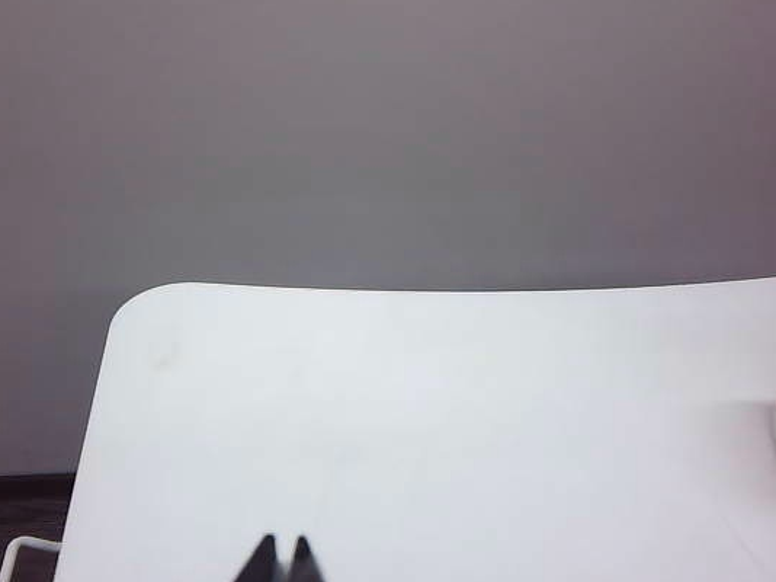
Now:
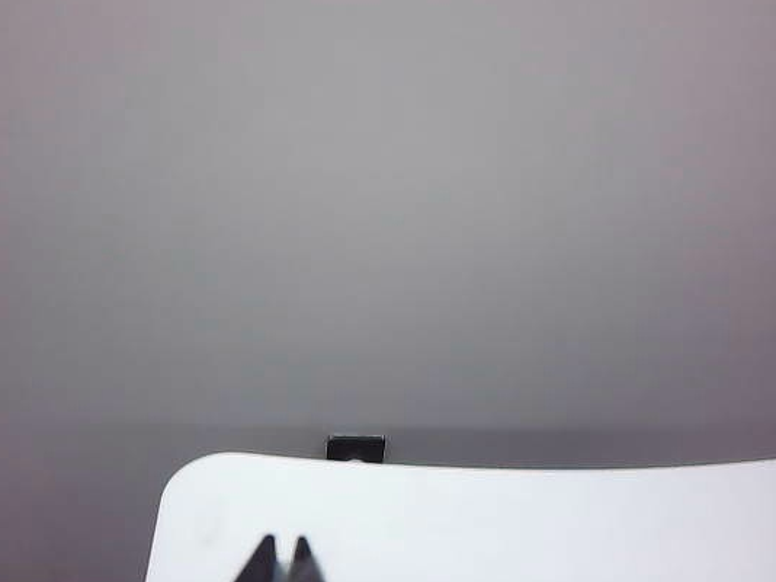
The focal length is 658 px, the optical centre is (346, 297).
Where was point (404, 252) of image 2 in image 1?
[376, 89]
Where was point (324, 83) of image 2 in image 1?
out of view
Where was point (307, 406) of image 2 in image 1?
[278, 270]
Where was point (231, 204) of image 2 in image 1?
[178, 32]
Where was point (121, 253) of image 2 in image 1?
[58, 96]
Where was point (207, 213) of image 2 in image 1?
[151, 43]
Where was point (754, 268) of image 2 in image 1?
[752, 101]
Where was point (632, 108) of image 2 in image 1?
out of view
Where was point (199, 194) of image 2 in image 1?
[141, 20]
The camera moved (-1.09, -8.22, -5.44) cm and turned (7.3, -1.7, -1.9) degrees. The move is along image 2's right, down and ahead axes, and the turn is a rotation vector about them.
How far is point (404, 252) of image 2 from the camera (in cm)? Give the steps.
In image 1: (376, 89)
Lens distortion: small
Without the rotation = (376, 89) rotated by (-7.3, 1.7, 1.9) degrees = (400, 179)
Disparity in y = 179 - 252 = -73 px
Pixels from centre = 179 - 297 = -118 px
Depth = (focal length × move down - pixels from centre × move ahead) / disparity = (658 × (-8.22) - (-118) × (-5.44)) / (-73) = (-5408.76 - 641.92) / (-73) = -6050.68 / (-73) = 82.9 cm
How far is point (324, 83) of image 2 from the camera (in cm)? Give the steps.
In image 1: out of view, so can't triangulate
Estimated depth ≈ 73.0 cm
